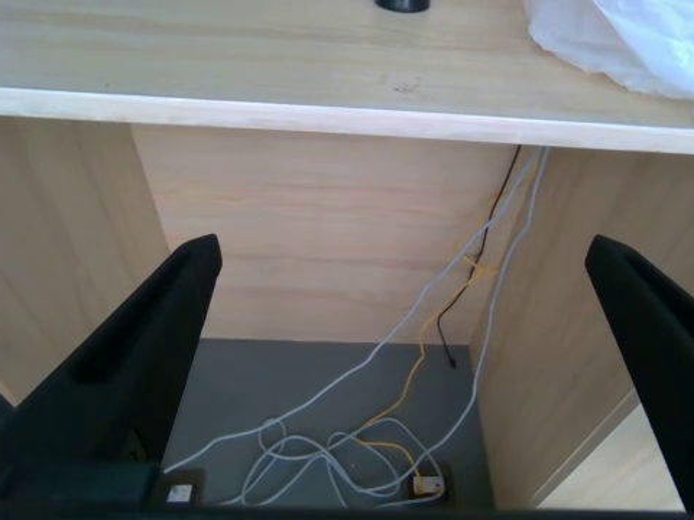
Is the gap between the camera and point (236, 332) smaller than 300 cm?
yes
Given point (380, 237) and point (435, 389), return the one farther from the camera.
point (435, 389)
Which would the camera see as farther away: point (165, 226) or point (456, 103)?
point (165, 226)
Please report the distance between the lens and point (459, 461). [cm]
112.5
please estimate depth for point (221, 223)
[cm]
105.1
Measure point (165, 226) to point (459, 461), straight line. [cm]
84.7
